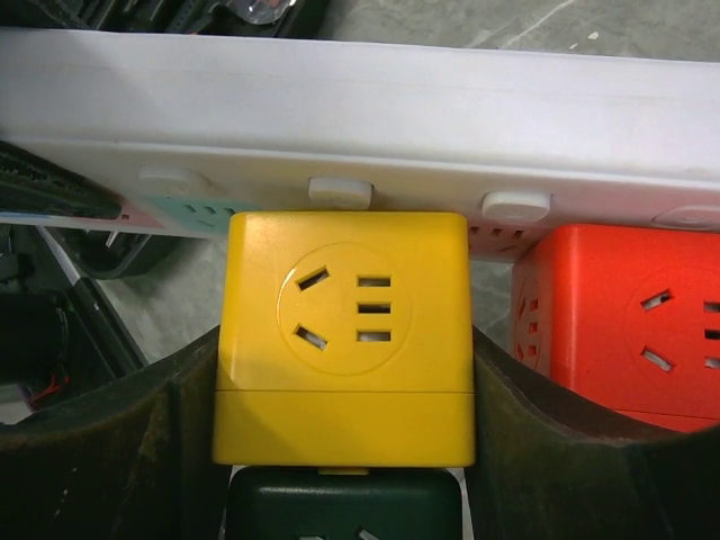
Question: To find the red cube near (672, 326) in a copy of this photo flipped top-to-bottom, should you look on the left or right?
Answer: right

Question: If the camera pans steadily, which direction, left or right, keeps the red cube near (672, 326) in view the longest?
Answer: right

